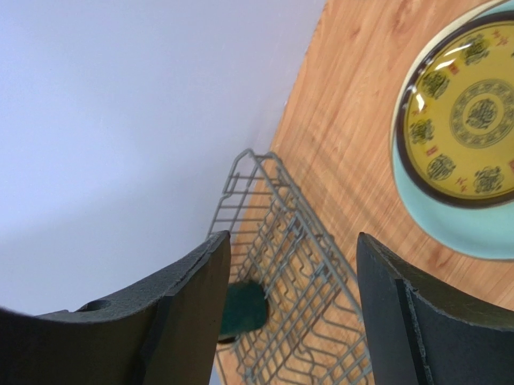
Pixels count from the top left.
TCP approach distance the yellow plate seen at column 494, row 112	5.7in
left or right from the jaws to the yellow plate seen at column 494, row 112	right
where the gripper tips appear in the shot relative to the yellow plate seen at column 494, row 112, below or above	below
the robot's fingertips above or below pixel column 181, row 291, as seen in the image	above
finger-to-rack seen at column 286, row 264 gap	15.9in
